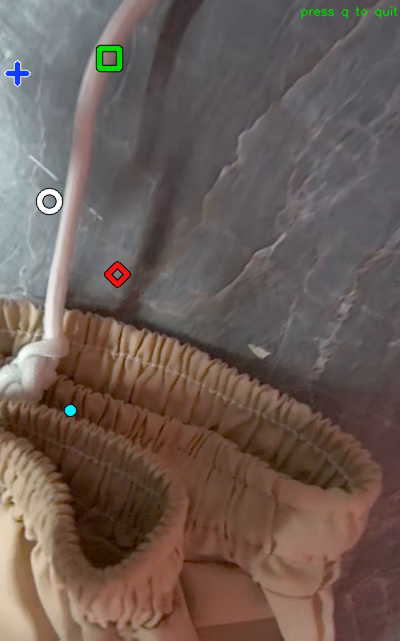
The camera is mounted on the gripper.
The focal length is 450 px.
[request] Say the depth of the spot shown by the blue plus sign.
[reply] 131 mm
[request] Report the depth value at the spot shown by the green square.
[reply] 128 mm
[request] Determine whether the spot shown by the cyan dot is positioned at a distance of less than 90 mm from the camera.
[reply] no
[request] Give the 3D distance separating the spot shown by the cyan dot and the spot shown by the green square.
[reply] 89 mm
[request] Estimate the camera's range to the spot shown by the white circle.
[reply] 138 mm
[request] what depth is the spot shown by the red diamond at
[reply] 140 mm
